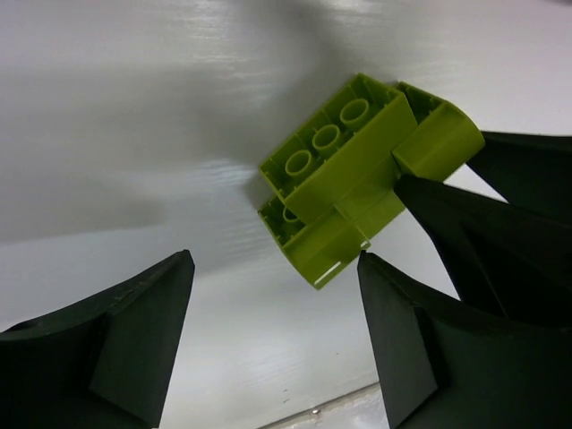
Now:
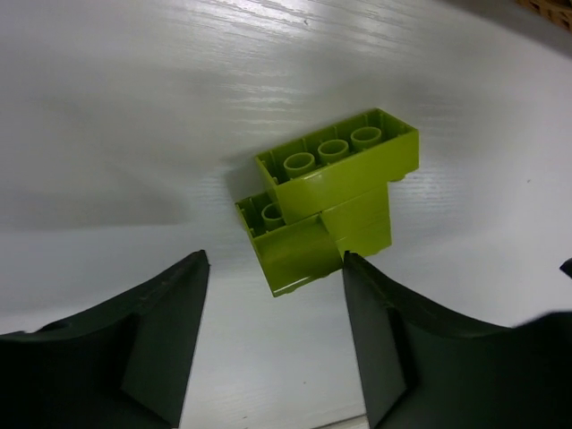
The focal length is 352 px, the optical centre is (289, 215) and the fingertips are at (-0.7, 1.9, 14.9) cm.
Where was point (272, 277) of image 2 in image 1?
[307, 274]
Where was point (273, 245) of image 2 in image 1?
[300, 247]
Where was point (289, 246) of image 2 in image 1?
[314, 243]
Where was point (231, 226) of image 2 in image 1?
[250, 221]
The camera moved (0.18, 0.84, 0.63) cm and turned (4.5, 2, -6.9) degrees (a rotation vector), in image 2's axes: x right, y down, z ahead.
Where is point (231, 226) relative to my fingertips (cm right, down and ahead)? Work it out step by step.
Match in image 1: (250, 221)
Lens distortion: small
Without the rotation = (250, 221) rotated by (-4.5, -2, 6.9) degrees = (235, 243)
Parallax in y = 243 - 226 = 17 px
Pixels from centre = 243 - 215 = 28 px
Depth = (focal length * move down - pixels from centre * move ahead) / parallax = (352 * 0.84 - 28 * 0.63) / 17 = (295.68 - 17.64) / 17 = 278.04 / 17 = 16.4 cm
Right of the camera = (x - centre x) * depth / focal length = (231 - 289) * 16.4 / 352 = -2.7 cm
Down from the camera = (y - centre y) * depth / focal length = (226 - 215) * 16.4 / 352 = 0.5 cm
Offset = (right, down, depth) - fingertips = (-2.7, 0.5, 16.4) - (-0.7, 1.9, 14.9) = (-2.0, -1.4, 1.5) cm
Between the fingers? no
